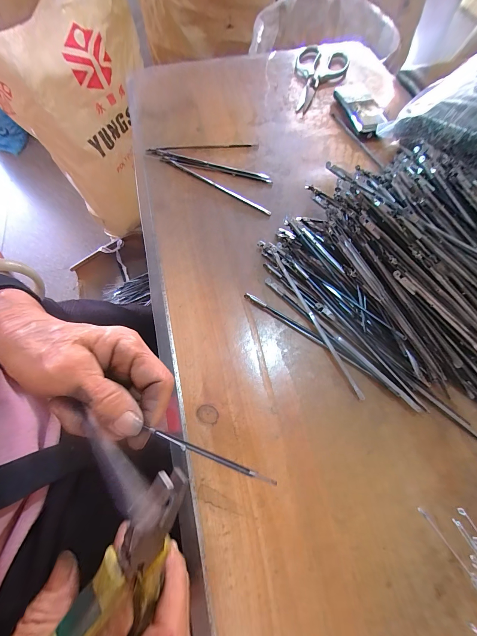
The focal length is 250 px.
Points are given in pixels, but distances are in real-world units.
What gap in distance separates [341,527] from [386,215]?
275mm

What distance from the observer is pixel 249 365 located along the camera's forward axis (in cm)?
25.3

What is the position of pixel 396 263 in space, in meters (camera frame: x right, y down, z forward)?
(0.153, -0.053, 0.244)

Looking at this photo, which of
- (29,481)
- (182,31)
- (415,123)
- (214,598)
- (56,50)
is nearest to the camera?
(214,598)

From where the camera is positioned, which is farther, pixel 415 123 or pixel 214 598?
pixel 415 123

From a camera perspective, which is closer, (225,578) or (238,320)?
(225,578)

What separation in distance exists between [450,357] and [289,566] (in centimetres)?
21.9

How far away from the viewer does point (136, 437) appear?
161 millimetres

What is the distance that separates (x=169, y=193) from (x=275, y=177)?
0.15m

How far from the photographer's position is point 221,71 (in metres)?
0.46

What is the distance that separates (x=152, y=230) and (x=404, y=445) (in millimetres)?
353

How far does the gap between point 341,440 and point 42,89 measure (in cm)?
88.9

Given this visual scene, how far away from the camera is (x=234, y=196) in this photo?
34.3cm

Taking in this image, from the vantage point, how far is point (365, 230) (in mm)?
250

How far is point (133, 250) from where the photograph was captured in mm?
969

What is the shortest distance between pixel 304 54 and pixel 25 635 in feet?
2.54

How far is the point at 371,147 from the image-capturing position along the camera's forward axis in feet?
1.31

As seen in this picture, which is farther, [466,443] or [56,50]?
[56,50]

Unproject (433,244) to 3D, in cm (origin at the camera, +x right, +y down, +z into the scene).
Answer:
(18.5, -7.0, 23.9)

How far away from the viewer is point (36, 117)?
0.61 meters

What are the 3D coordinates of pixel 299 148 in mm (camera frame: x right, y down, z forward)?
(95, -265, 394)

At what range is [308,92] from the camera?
449 millimetres

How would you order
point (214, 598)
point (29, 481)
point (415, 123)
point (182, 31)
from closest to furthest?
point (214, 598), point (29, 481), point (415, 123), point (182, 31)
